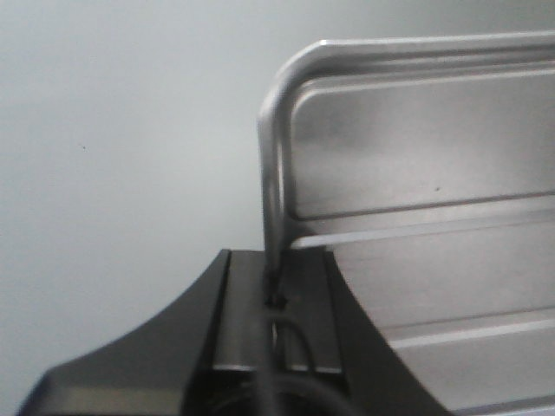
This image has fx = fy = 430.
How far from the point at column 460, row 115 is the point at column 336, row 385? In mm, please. Straight line: 94 mm.
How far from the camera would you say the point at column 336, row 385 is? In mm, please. I'd say 74 mm.
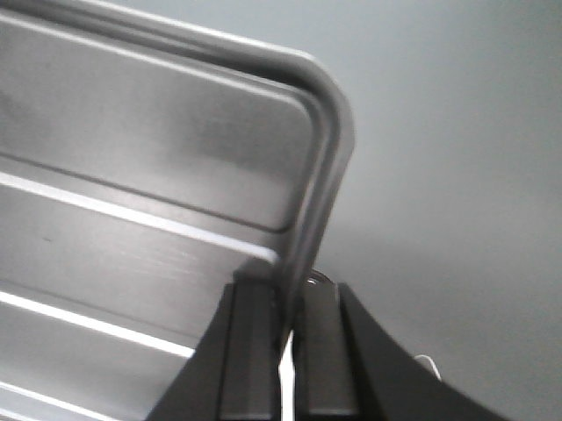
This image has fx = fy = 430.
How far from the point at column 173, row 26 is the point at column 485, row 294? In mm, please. Straight line: 958 mm.
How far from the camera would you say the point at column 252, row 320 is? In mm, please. I'd say 94 mm.
